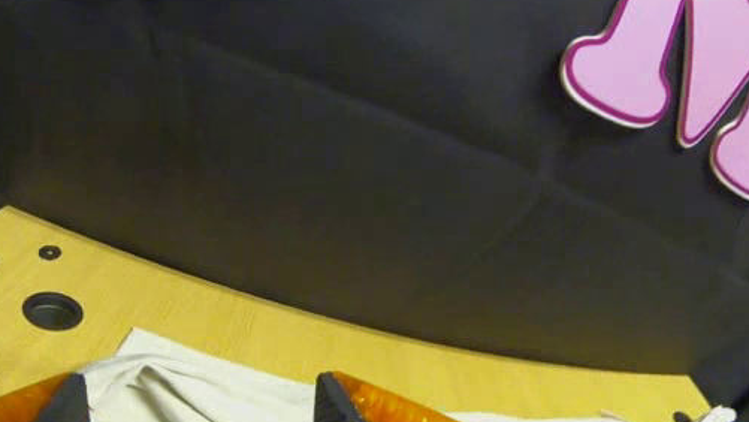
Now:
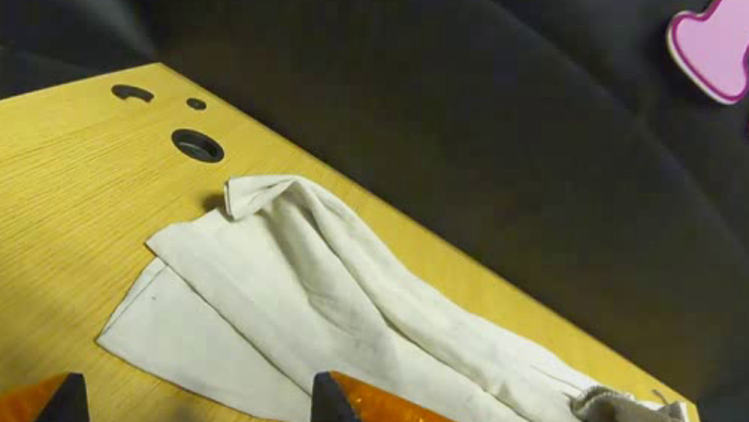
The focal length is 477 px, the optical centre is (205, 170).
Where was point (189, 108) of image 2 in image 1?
[41, 261]
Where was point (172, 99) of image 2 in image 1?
[22, 254]
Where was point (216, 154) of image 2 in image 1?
[74, 316]
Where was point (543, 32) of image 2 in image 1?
[406, 108]
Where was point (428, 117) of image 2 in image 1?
[294, 223]
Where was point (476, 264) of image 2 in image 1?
[395, 342]
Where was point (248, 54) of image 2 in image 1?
[84, 188]
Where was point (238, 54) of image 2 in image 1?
[73, 189]
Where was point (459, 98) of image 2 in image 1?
[323, 198]
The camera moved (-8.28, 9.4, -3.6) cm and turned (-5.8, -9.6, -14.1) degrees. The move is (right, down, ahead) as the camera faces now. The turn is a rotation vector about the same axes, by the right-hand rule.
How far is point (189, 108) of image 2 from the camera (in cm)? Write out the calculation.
Match in image 1: (41, 261)
Lens distortion: too large to triangulate
Depth by eye ≈ 50.9 cm
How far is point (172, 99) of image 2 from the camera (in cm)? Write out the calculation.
Match in image 1: (22, 254)
Lens distortion: too large to triangulate
Depth by eye ≈ 51.2 cm
